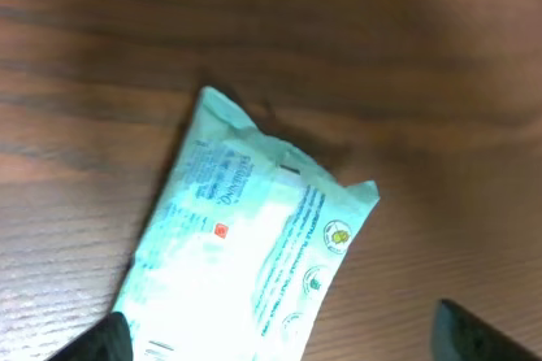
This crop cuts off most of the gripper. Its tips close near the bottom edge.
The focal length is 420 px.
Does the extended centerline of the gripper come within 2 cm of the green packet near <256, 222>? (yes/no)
Yes
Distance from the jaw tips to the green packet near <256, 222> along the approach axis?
The approach-axis offset between the TCP and the green packet near <256, 222> is 6.5 cm.
